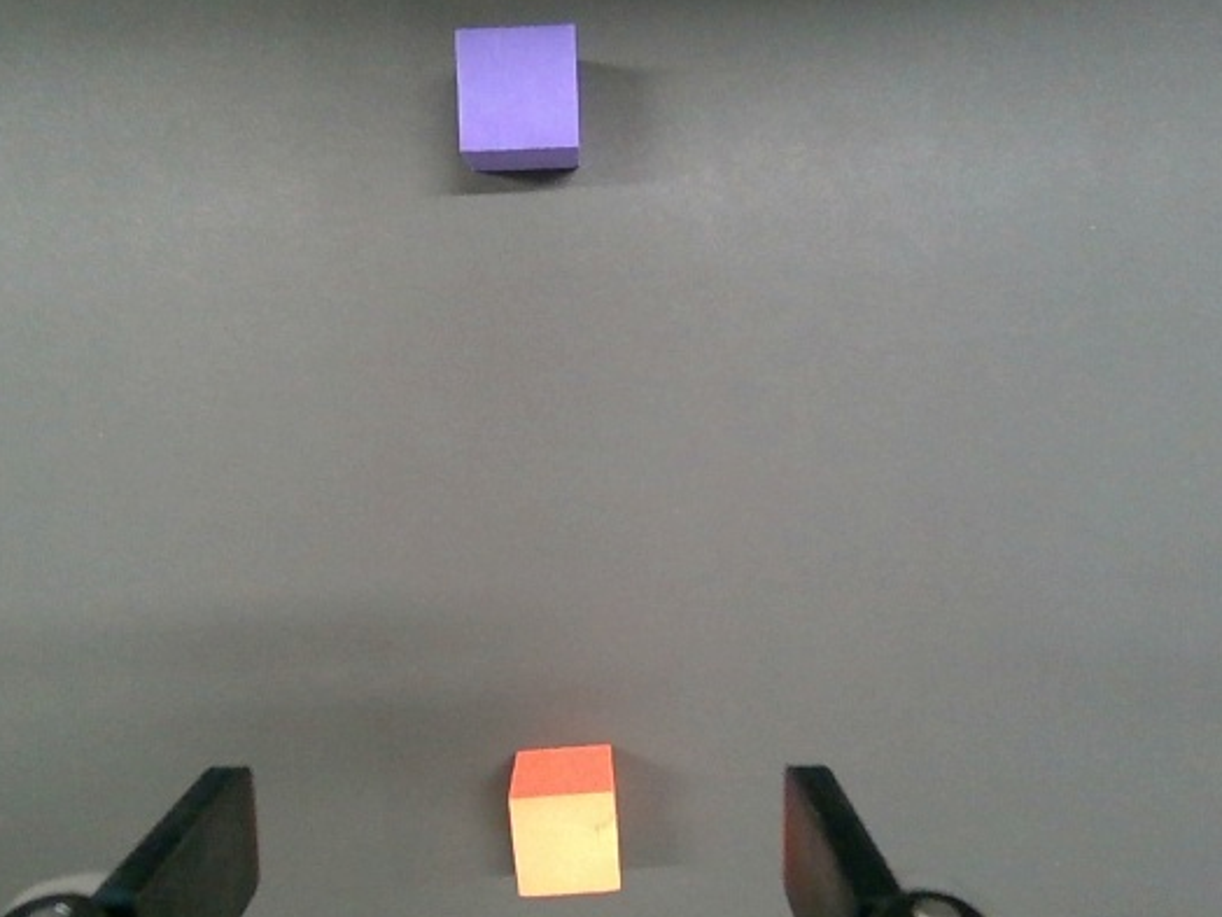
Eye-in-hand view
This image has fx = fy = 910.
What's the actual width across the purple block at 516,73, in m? Around 0.061 m, I'd say.
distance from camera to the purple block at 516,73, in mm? 463 mm.
